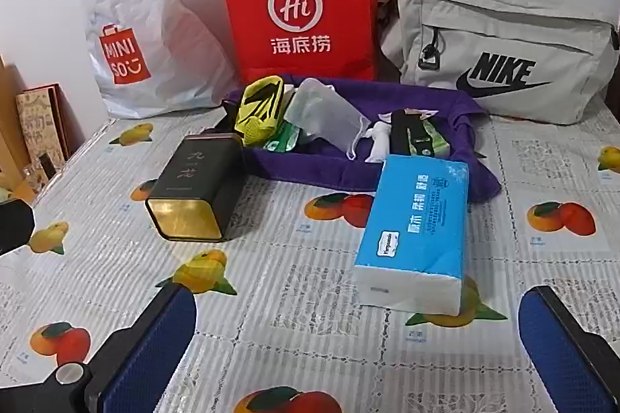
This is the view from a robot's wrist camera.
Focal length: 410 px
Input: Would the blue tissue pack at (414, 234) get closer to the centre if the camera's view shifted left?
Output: No
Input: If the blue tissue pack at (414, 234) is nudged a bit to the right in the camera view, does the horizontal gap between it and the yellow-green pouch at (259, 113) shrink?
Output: No
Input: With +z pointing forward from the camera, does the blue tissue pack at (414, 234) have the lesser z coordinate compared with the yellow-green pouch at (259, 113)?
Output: Yes
